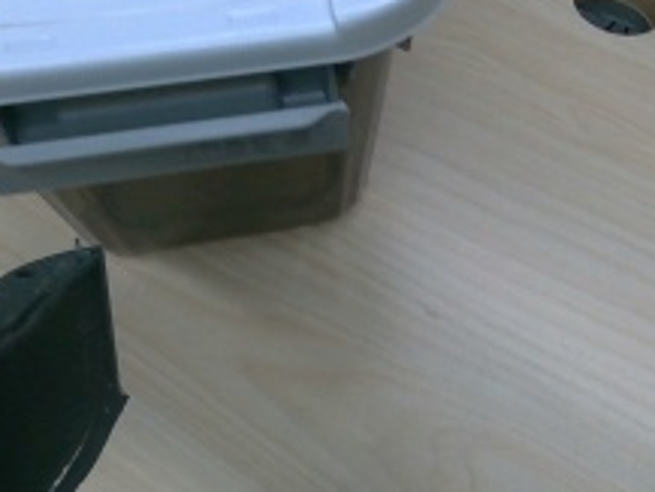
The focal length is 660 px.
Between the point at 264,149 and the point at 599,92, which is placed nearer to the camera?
the point at 264,149

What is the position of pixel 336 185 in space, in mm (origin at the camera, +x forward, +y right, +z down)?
(243, 4, -22)

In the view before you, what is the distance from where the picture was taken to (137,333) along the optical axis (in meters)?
0.261

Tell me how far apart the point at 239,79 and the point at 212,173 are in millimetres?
49

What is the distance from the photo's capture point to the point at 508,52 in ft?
1.087

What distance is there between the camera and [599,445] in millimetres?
232

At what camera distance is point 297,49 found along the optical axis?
0.533 feet

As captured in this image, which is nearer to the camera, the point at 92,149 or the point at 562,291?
the point at 92,149

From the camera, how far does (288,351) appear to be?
25.6 centimetres

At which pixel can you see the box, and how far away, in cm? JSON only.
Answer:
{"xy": [218, 185], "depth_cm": 22.4}

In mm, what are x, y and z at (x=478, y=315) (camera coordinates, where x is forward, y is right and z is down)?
(261, 61, 28)

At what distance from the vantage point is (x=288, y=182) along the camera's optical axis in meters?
0.231

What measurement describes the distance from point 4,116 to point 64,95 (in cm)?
1.8

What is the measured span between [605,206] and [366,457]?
0.495ft

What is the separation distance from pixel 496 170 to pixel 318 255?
0.091 m

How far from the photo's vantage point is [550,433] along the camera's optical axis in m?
0.237

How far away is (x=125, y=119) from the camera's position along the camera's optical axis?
16.5 centimetres

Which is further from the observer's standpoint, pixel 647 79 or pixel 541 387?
pixel 647 79
